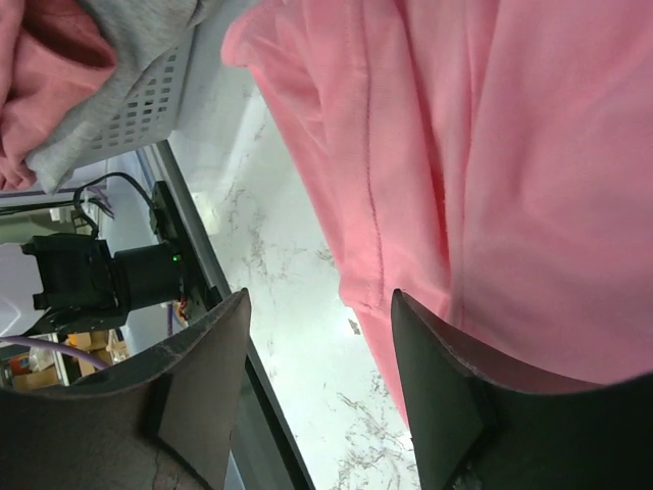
To bring the tool in line with the pink cloth at (467, 138), nudge it right.
Looking down the gripper's axis, the fingertips are behind the pink cloth at (467, 138) by 31 millimetres.
